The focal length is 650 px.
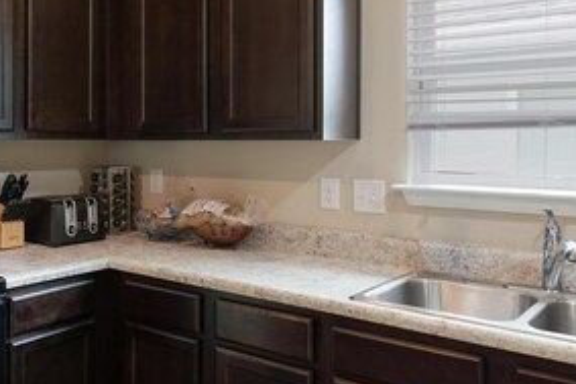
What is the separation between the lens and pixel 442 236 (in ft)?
8.19

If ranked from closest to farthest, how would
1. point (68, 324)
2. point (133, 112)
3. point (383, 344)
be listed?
point (383, 344) → point (68, 324) → point (133, 112)

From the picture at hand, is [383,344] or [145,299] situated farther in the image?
[145,299]

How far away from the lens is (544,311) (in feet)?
7.07

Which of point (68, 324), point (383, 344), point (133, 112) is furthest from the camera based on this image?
point (133, 112)

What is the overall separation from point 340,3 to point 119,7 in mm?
1040

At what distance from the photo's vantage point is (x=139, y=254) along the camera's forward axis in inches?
99.7

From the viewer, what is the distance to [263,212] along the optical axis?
2.86 metres

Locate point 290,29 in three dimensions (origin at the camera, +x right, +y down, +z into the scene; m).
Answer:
(0.00, -0.59, 2.39)

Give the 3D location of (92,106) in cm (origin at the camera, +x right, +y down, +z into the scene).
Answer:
(-88, -39, 281)

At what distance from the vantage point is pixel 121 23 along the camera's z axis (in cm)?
285

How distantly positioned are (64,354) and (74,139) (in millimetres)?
1043

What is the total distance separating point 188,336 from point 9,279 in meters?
0.66

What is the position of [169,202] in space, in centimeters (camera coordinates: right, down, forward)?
(-58, 5, 313)

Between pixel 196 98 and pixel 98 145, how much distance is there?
3.09 ft

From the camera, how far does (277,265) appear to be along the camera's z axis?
247 centimetres

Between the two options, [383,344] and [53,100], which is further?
[53,100]

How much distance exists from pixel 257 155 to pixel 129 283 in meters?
0.83

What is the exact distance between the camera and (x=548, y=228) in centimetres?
222

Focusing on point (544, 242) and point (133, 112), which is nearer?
point (544, 242)

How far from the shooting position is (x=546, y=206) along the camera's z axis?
2318 millimetres

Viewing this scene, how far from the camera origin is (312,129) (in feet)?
7.81

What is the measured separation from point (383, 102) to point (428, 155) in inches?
10.0
